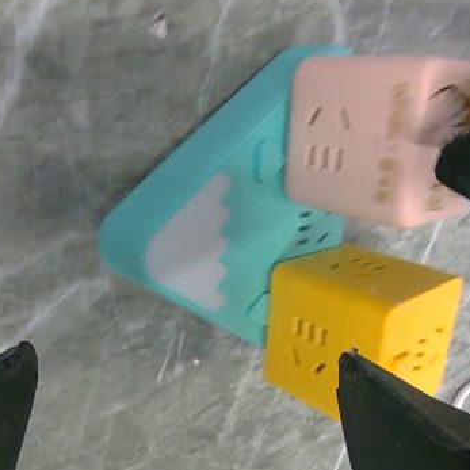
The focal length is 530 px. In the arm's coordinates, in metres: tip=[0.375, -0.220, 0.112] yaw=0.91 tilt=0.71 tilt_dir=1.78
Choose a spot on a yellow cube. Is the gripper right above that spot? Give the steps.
Yellow cube: at (346, 298)
Spot straight below the gripper: (82, 266)
Gap right in the picture: about 0.080 m
Gap up in the picture: about -0.002 m
Picture right, in the arm's axes = (cos(yaw), sin(yaw)) = (cos(0.91), sin(0.91)) = (0.614, 0.790)
Picture up, in the arm's axes = (-sin(yaw), cos(yaw)) = (-0.790, 0.614)
Move = gap right * picture right + gap up * picture up = 0.080 * (0.614, 0.790) + (-0.002) * (-0.790, 0.614) = (0.051, 0.062) m
Target = tip + move = (0.375, -0.220) + (0.051, 0.062) = (0.426, -0.158) m
Distance to move = sqrt(0.051^2 + 0.062^2) = 0.080 m
Lined up (within 0.02 m)? 0.080 >= 0.02, so no
